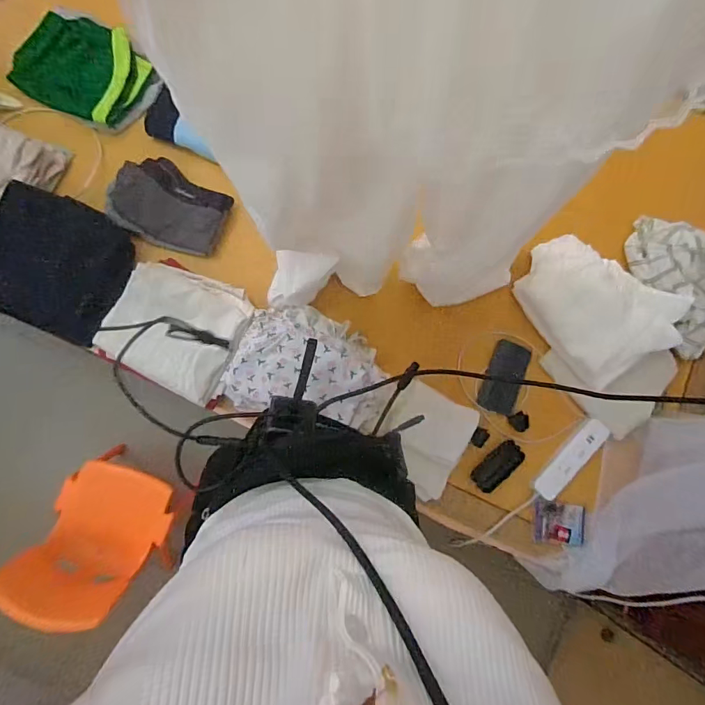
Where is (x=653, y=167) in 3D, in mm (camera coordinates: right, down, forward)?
(658, -405, 969)

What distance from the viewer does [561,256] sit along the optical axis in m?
0.86

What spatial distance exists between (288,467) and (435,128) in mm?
355

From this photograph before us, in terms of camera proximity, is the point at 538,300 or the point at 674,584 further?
the point at 538,300

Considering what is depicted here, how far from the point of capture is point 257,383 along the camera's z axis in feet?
2.58

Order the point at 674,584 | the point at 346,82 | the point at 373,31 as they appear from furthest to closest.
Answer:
the point at 674,584
the point at 346,82
the point at 373,31

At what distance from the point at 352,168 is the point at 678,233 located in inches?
31.50

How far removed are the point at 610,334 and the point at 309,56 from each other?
2.522ft

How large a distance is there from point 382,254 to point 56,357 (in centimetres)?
90.2

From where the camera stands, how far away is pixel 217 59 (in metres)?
0.30

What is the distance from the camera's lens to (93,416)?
47.72 inches

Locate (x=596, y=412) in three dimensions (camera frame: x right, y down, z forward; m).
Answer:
(0.476, 0.117, 0.863)

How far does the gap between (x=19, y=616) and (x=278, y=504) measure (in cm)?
93.7

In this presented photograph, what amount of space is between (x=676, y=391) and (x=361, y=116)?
0.89 metres

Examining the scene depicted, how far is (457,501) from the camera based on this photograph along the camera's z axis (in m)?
0.84

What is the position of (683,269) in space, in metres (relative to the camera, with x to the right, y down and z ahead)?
(0.669, -0.167, 0.895)

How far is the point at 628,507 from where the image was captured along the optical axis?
30.85 inches

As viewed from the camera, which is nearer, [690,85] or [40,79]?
[690,85]

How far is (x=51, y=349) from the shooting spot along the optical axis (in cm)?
108.7

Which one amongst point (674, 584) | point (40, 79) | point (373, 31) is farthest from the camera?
point (40, 79)

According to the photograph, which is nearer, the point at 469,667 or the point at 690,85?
the point at 469,667

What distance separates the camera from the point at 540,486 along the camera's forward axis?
846 millimetres

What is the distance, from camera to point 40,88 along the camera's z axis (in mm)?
916
